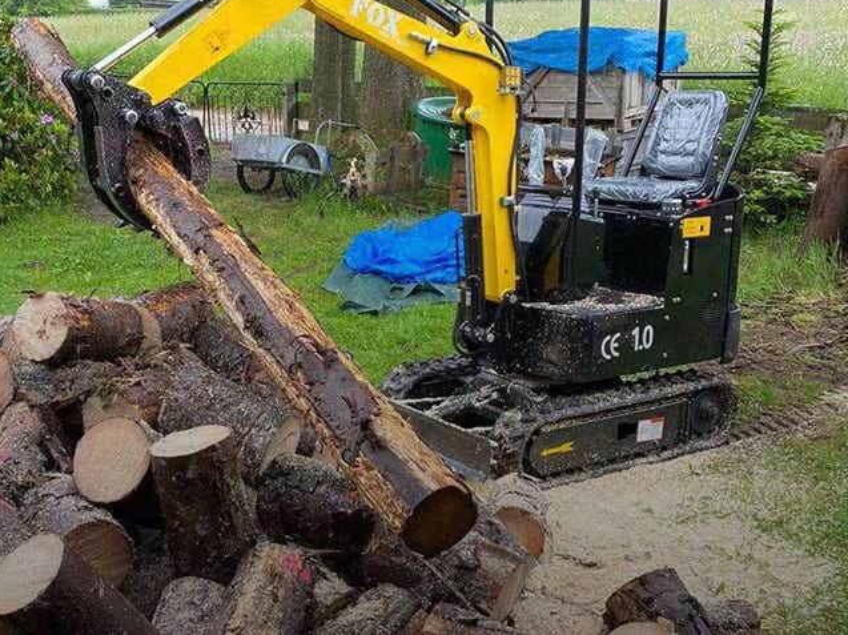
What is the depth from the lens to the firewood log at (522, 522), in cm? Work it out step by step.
Edges: (493, 481), (548, 545)
True size parallel to the image plane ≈ 35.2 cm
Size in the image = sqrt((548 - 493)^2 + (545 - 481)^2) = 84 px
Focal length ≈ 1110 px
Depth = focal length * true size / size in the image = 1110 * 35.2 / 84 = 465.1 cm
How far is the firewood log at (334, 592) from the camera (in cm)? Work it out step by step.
Edges: (313, 558), (309, 634)
True size parallel to the image plane ≈ 25.9 cm
Size in the image = sqrt((313 - 309)^2 + (634 - 558)^2) = 76 px
Depth = focal length * true size / size in the image = 1110 * 25.9 / 76 = 378.3 cm
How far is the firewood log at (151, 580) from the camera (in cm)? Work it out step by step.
Edges: (163, 533), (140, 610)
True size parallel to the image plane ≈ 29.2 cm
Size in the image = sqrt((163 - 140)^2 + (610 - 533)^2) = 80 px
Depth = focal length * true size / size in the image = 1110 * 29.2 / 80 = 405.1 cm
